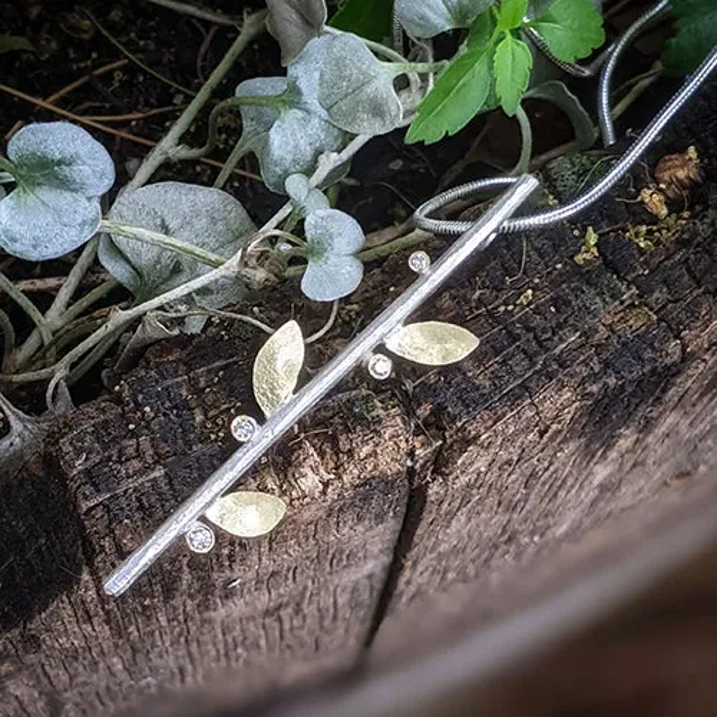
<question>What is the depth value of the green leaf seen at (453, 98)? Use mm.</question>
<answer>192 millimetres</answer>
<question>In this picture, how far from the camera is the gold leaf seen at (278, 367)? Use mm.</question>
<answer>194 millimetres</answer>
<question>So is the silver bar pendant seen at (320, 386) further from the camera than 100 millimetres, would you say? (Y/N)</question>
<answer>Y</answer>
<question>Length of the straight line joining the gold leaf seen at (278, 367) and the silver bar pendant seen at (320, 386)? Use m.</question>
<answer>0.005 metres</answer>
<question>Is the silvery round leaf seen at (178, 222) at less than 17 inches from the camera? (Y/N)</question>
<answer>Y</answer>
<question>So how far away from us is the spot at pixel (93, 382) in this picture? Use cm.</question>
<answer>22.0 centimetres</answer>
